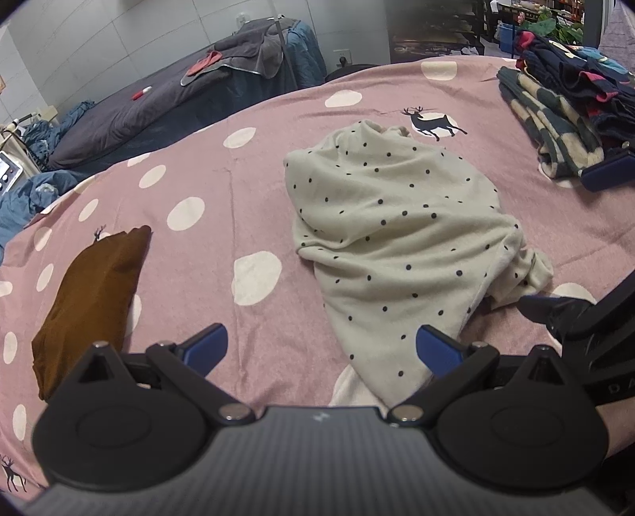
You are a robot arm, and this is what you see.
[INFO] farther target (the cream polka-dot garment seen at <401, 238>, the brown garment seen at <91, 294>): the brown garment
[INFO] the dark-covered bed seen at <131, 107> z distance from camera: 97.0 centimeters
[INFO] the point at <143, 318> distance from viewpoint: 32.1 centimeters
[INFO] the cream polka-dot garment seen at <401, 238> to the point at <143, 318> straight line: 31.9 centimeters
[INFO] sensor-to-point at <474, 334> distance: 21.0 centimeters
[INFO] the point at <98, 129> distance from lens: 100.9 centimeters
